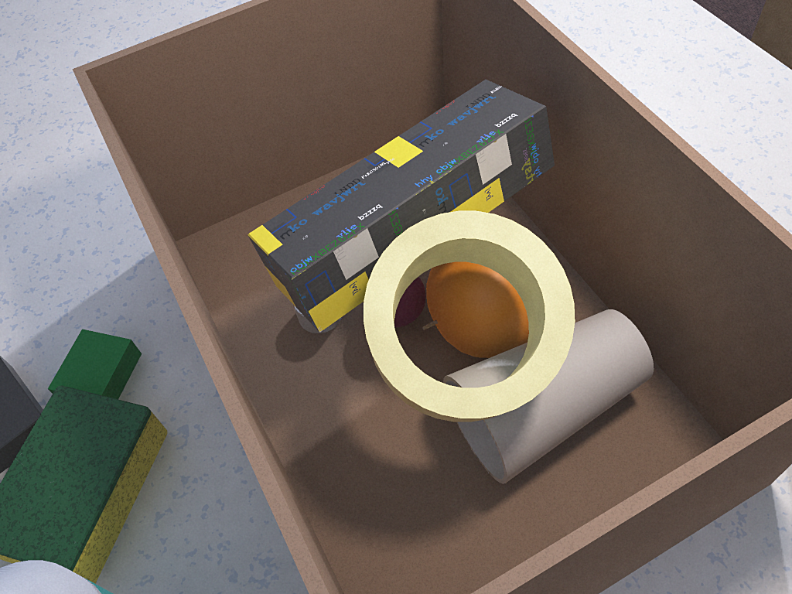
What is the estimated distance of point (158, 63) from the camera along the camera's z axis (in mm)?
462

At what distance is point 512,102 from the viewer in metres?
0.418

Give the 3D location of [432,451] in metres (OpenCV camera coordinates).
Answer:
(0.023, 0.098, 0.468)

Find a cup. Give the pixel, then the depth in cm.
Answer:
(566, 402), 41.6 cm

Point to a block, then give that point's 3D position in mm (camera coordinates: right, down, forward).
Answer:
(97, 364), at (-204, 46, 502)

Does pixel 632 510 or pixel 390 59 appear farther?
pixel 390 59

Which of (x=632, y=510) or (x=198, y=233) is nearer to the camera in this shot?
(x=632, y=510)

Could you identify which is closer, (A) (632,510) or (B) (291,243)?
(A) (632,510)

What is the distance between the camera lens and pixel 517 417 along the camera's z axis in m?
0.406

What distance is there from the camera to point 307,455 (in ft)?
1.551

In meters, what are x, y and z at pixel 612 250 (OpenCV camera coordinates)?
(0.140, -0.030, 0.474)

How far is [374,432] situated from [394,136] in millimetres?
262

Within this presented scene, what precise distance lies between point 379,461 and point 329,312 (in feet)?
0.407

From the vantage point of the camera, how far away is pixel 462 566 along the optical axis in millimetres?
427

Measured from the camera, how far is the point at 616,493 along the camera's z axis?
44.4 centimetres

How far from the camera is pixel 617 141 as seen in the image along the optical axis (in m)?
0.415

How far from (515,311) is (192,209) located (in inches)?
10.60

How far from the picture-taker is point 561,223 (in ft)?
1.713

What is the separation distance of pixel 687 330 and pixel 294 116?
0.313 m
